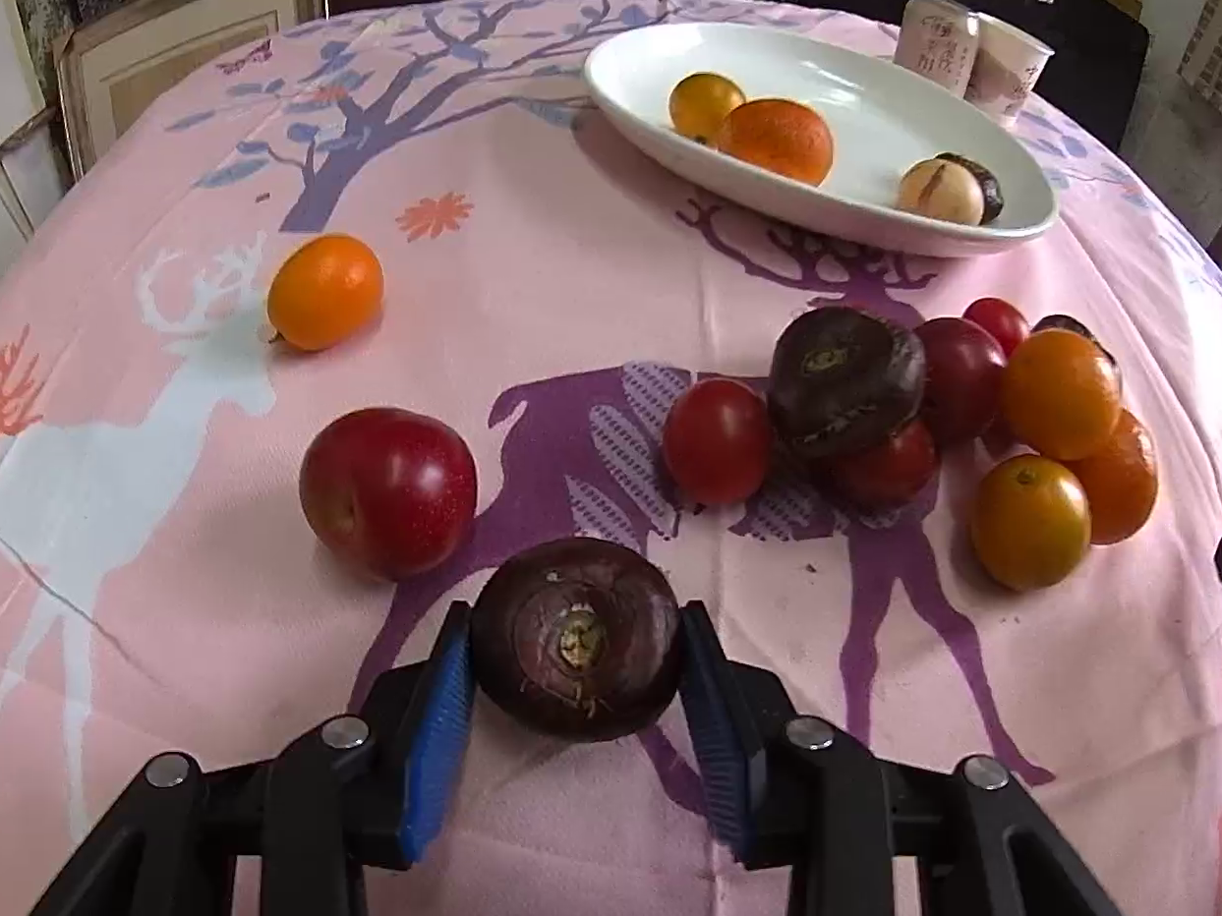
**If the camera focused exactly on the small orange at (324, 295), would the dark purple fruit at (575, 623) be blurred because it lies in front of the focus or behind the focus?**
in front of the focus

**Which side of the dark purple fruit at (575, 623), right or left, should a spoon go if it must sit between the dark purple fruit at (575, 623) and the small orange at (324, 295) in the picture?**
left

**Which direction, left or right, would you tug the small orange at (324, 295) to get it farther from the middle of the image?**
left

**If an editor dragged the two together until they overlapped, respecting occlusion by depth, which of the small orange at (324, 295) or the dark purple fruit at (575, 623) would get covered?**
the small orange

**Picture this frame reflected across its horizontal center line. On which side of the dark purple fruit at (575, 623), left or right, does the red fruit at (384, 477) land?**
left

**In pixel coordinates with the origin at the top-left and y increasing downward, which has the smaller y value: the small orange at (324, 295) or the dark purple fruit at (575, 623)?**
the small orange

